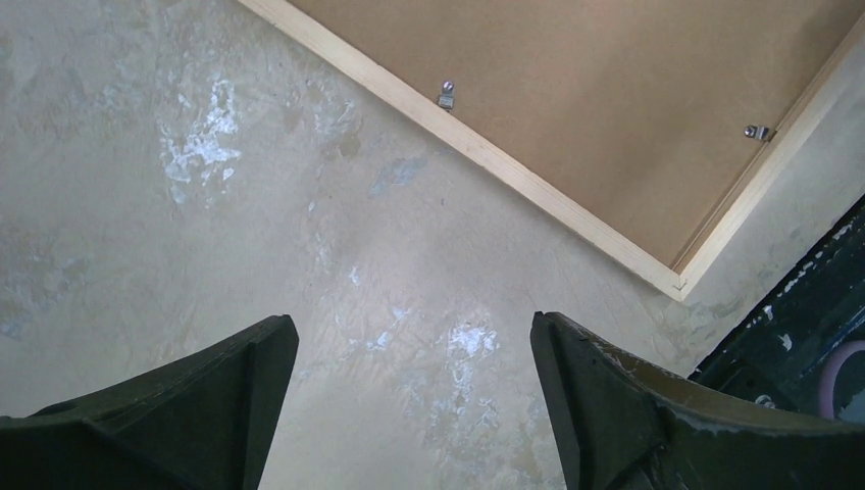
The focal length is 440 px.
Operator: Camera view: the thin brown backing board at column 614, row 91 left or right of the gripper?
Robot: I'm going with right.
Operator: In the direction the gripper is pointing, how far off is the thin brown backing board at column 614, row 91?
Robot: 6.9 in forward.
